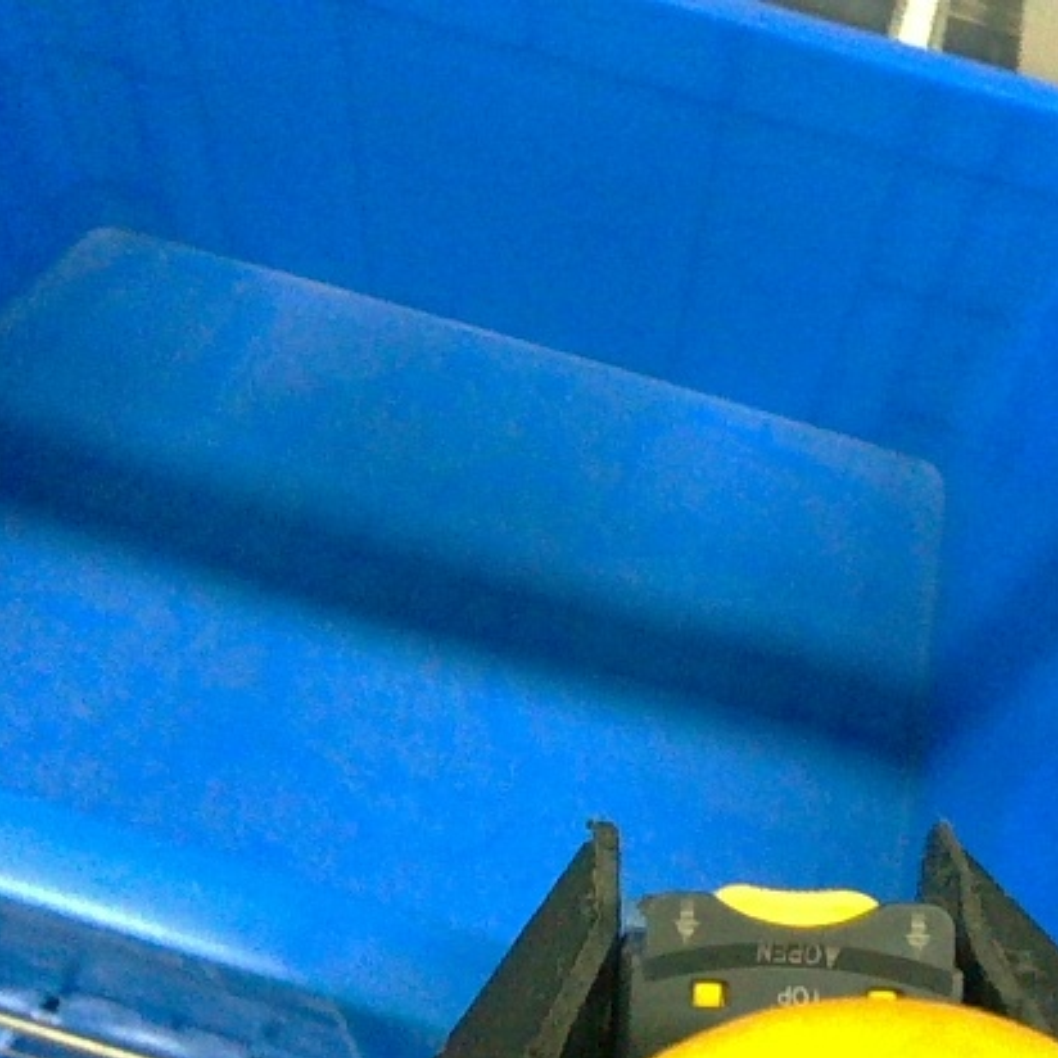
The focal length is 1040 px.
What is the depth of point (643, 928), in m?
0.089
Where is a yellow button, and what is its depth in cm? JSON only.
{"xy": [710, 995], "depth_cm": 8.6}
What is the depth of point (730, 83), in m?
0.338
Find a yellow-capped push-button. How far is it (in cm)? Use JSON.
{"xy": [799, 910], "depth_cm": 9.1}
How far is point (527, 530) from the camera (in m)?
0.401
